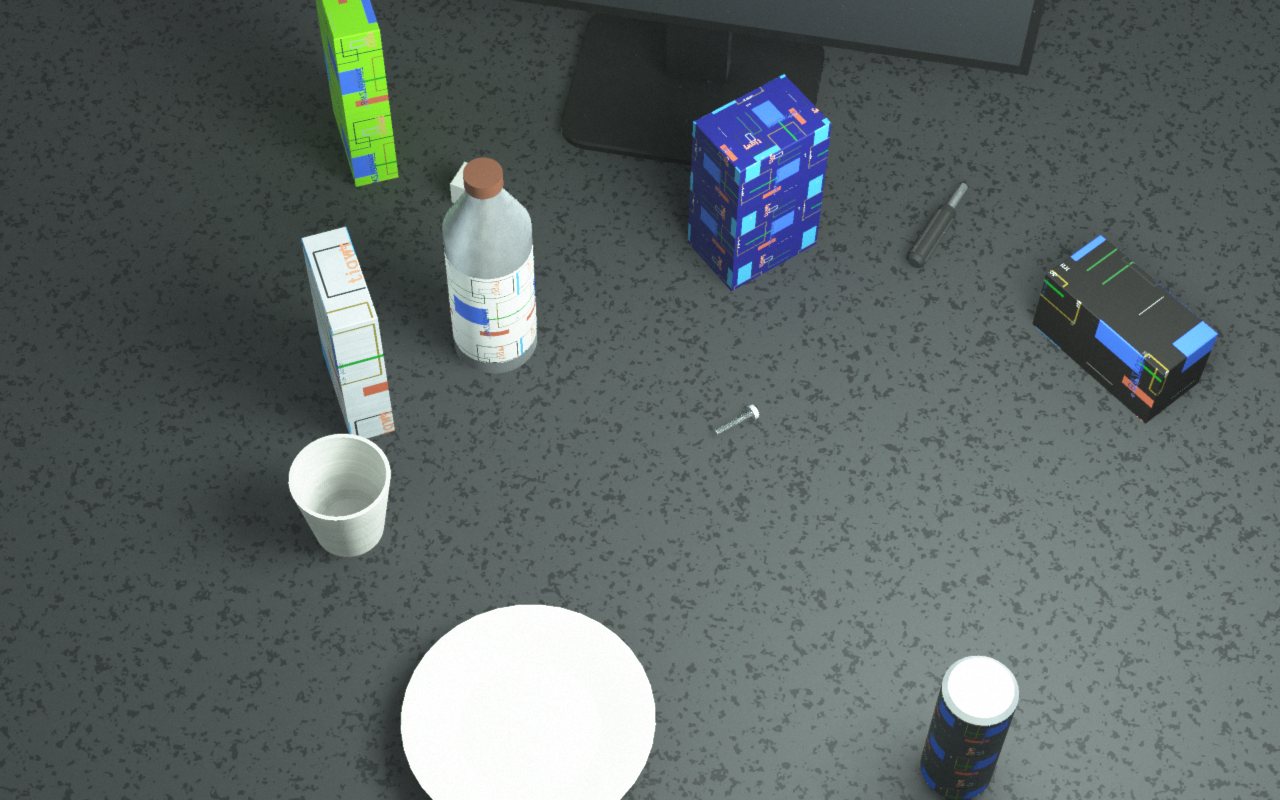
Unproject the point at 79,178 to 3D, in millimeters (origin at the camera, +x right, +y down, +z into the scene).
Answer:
(-490, -194, 1913)

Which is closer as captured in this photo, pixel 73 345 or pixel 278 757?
pixel 278 757

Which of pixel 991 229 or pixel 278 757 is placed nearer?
pixel 278 757

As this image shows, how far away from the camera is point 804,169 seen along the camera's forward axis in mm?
1777

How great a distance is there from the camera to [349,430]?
1.75 meters

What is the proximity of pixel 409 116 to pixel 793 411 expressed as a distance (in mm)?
456

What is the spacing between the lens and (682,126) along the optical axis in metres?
1.94

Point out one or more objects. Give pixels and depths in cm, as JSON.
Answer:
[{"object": "cup", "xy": [342, 491], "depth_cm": 172.3}, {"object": "screwdriver", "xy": [934, 230], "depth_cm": 186.9}]

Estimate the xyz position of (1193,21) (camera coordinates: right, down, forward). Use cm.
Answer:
(51.4, -35.1, 203.1)

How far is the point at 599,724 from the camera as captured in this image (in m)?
1.62

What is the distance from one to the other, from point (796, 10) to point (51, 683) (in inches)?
32.28

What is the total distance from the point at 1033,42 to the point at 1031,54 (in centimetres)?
1.5

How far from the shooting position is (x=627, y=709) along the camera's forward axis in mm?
1620

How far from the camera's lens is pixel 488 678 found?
164.5 centimetres

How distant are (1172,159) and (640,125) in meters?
0.47

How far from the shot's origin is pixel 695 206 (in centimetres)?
182.8

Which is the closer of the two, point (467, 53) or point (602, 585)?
point (602, 585)

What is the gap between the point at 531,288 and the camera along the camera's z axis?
1.75 meters
